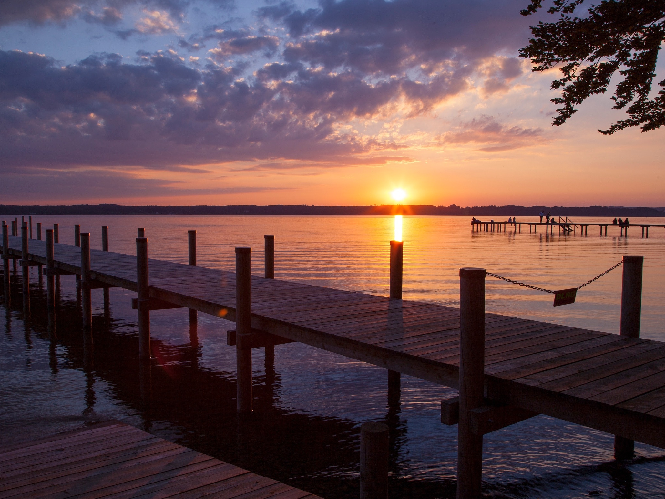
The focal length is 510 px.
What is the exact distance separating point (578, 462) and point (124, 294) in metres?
17.8

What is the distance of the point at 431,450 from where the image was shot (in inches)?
273

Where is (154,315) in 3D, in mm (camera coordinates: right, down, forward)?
(-5687, 2097, 16040)

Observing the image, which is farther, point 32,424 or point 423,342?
point 32,424

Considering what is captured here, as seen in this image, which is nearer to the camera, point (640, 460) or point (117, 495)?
point (117, 495)

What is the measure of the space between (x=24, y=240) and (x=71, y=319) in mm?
5423

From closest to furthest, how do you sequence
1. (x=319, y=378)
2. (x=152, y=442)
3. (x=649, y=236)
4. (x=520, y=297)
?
(x=152, y=442), (x=319, y=378), (x=520, y=297), (x=649, y=236)

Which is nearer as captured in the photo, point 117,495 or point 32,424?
point 117,495

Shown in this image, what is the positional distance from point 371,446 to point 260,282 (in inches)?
303

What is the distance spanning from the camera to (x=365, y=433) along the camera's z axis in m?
3.35

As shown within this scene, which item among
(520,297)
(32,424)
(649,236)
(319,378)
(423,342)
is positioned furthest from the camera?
(649,236)

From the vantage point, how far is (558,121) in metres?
12.0

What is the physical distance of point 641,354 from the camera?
5410 millimetres

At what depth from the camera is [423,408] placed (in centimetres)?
842

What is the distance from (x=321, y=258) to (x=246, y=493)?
30.2m

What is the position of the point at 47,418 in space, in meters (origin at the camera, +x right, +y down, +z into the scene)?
(-4.44, 2.64, 7.77)

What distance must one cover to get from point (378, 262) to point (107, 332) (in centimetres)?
2109

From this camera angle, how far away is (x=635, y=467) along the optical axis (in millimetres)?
6484

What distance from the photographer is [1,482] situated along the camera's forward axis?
4148mm

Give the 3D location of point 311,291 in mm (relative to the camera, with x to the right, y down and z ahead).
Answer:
(-398, 801, 9585)

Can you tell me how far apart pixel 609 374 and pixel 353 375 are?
5820mm

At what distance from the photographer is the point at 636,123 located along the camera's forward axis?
12.0 metres

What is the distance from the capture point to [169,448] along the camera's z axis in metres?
4.81
